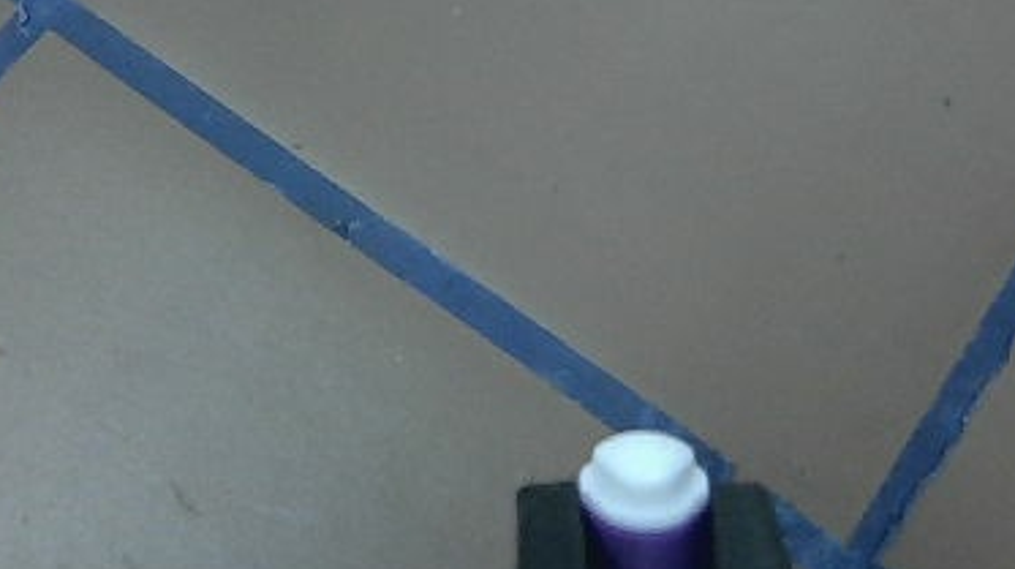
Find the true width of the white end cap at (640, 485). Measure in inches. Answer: Approx. 0.6 inches
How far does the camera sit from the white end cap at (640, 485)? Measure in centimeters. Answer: Approx. 14.1 centimeters
